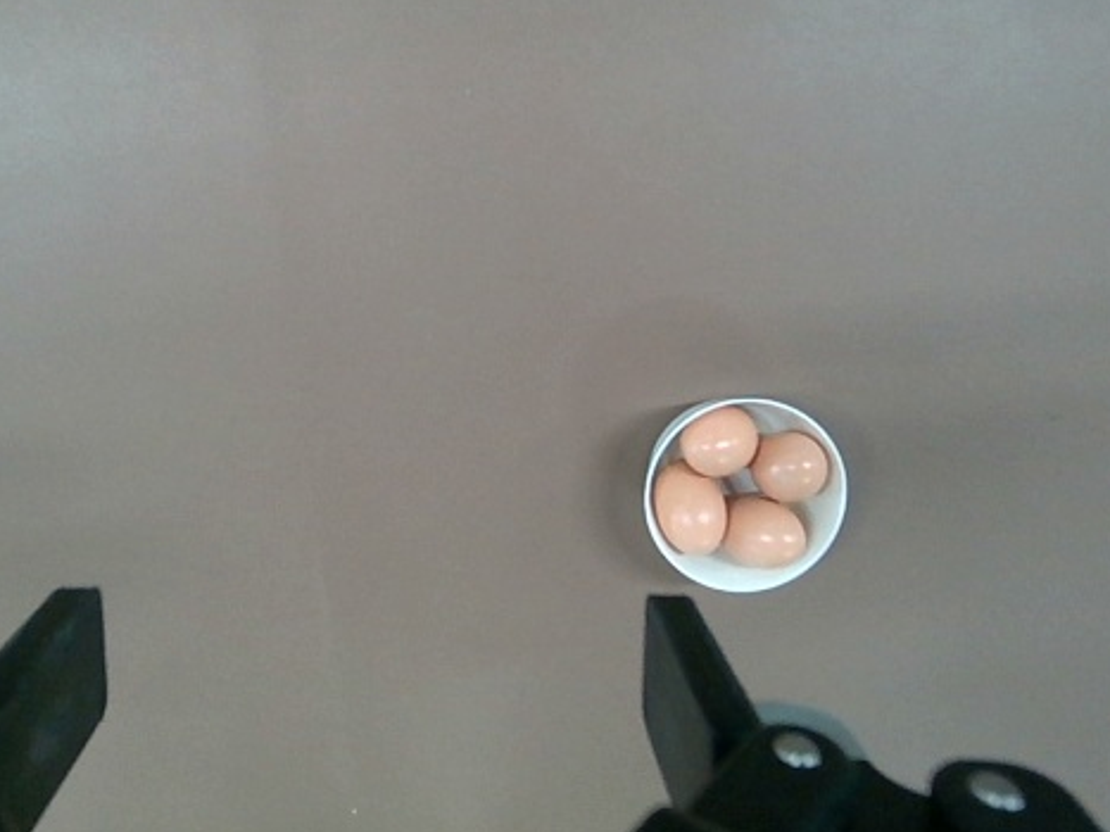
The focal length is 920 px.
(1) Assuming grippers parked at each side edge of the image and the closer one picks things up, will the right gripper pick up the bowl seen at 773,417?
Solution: Yes
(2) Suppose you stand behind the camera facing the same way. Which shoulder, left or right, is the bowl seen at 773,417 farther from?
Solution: Left
